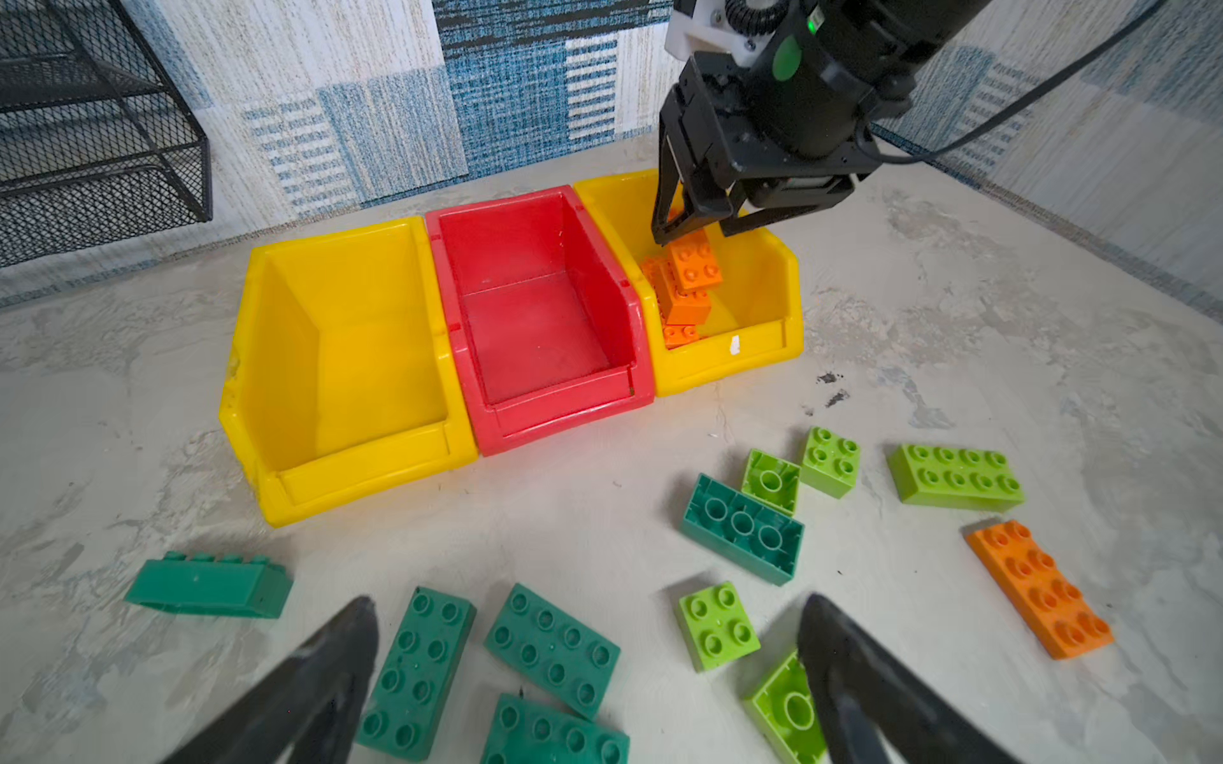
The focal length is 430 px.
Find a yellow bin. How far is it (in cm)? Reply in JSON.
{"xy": [341, 399], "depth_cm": 32.2}
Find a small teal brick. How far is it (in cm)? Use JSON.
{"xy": [732, 523], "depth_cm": 24.8}
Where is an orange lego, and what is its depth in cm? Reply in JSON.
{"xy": [1055, 611], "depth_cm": 23.3}
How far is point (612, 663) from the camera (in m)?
0.210
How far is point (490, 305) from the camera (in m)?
0.380
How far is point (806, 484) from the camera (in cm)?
28.6
